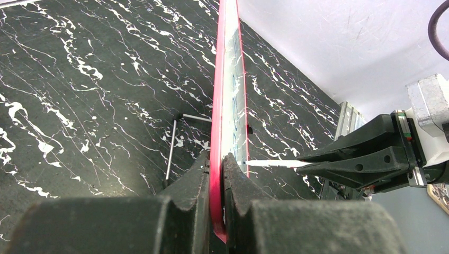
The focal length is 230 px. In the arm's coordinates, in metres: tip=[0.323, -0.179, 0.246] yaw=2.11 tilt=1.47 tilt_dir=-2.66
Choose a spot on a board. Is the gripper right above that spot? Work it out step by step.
Board: at (223, 142)
Spot straight below the gripper: (216, 156)
Error right in the picture ~ -0.003 m
Error up in the picture ~ 0.002 m
Picture right, in the arm's axes = (cos(yaw), sin(yaw)) = (cos(2.11), sin(2.11)) = (-0.513, 0.858)
Picture up, in the arm's axes = (-sin(yaw), cos(yaw)) = (-0.858, -0.513)
Move = error right * picture right + error up * picture up = -0.003 * (-0.513, 0.858) + 0.002 * (-0.858, -0.513) = (0.000, -0.004) m
Target = tip + move = (0.323, -0.179) + (0.000, -0.004) = (0.323, -0.183) m
Length of the move = sqrt(0.000**2 + (-0.004)**2) = 0.004 m
Lined up (within 0.02 m)? 0.004 < 0.02, so yes
